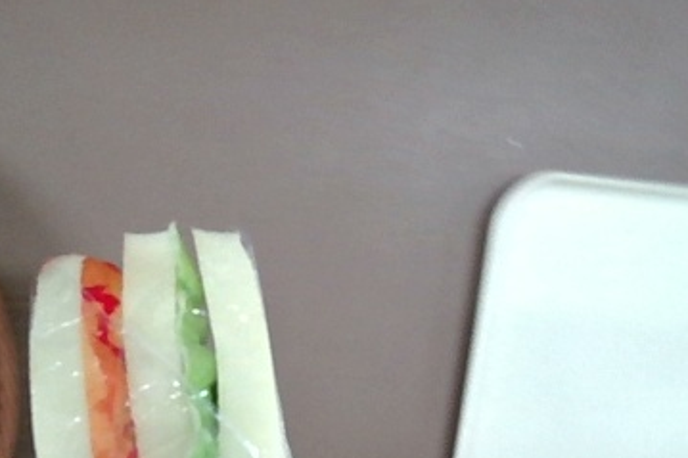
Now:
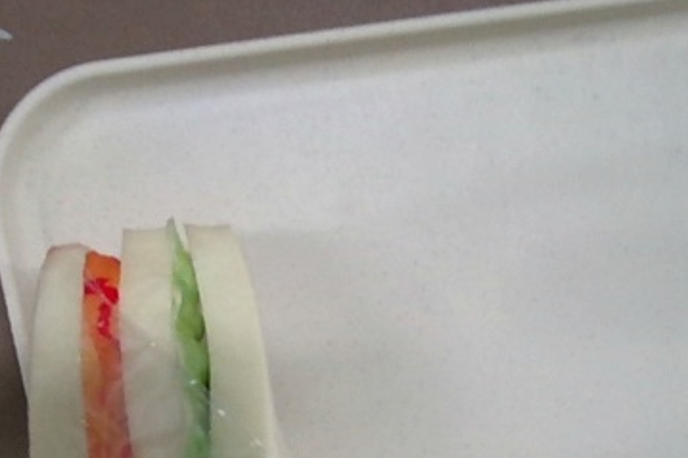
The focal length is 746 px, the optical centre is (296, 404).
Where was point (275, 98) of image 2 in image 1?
[629, 203]
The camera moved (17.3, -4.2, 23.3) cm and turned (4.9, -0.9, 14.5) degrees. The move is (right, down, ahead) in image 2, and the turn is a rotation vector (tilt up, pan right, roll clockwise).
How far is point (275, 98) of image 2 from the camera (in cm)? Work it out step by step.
In image 1: (629, 203)
Lens distortion: small
With the camera's turn undone = (629, 203) rotated by (-4.9, 0.9, -14.5) degrees = (583, 192)
Shift in x = 583 - 275 = 308 px
Pixels from centre = 583 - 296 = 287 px
Depth = (focal length * move right - pixels from centre * move ahead) / shift = (746 * 17.3 - 287 * 23.3) / 308 = (12905.8 - 6687.1) / 308 = 6218.7 / 308 = 20.2 cm
